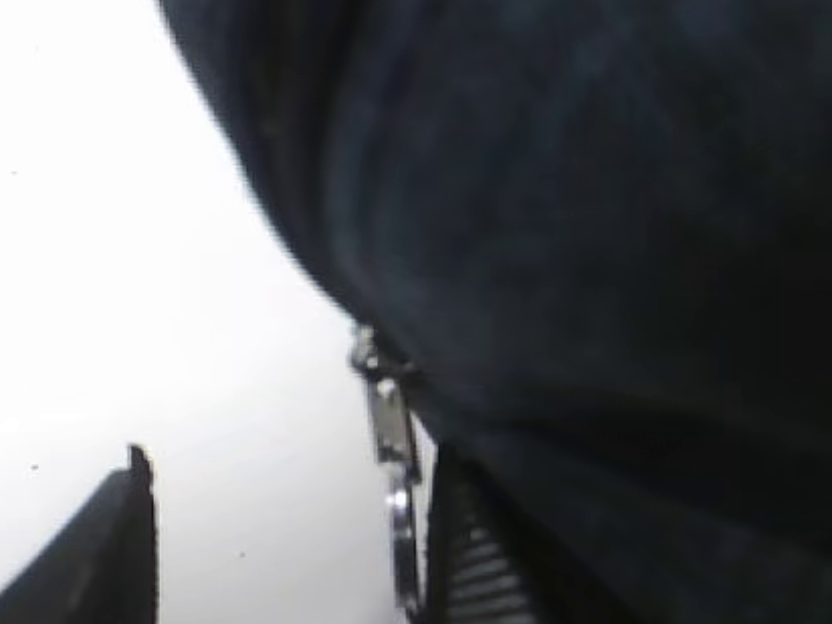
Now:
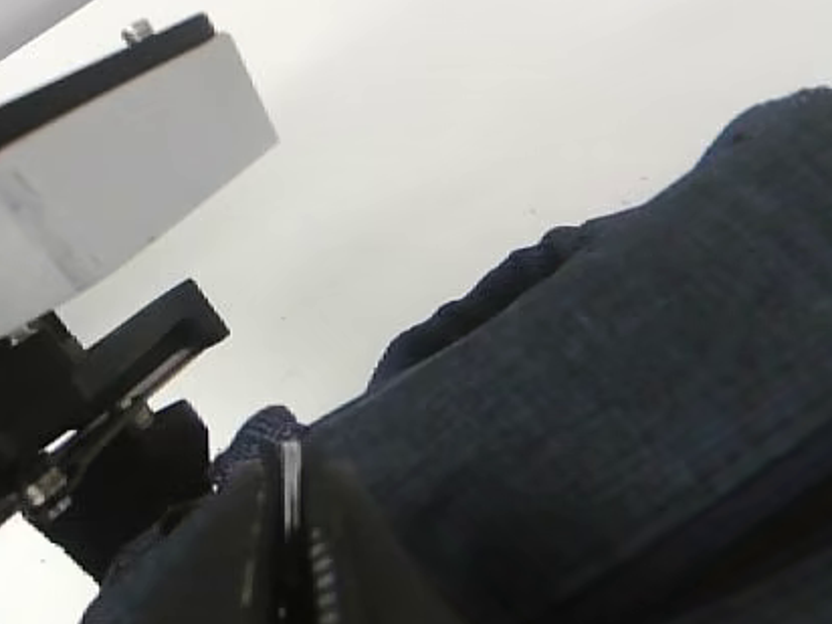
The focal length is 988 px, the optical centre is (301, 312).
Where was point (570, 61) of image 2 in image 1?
out of view
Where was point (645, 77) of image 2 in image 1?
out of view
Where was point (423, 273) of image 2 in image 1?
out of view
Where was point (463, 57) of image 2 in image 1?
out of view
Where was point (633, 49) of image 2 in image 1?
out of view
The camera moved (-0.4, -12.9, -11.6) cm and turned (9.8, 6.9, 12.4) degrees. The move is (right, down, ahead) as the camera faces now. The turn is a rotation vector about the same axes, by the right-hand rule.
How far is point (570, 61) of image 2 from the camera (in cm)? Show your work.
Same point in image 1: out of view, so can't triangulate
Estimated depth ~ 49.3 cm
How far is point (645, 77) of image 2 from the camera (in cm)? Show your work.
Same point in image 1: out of view, so can't triangulate
Estimated depth ~ 46.8 cm
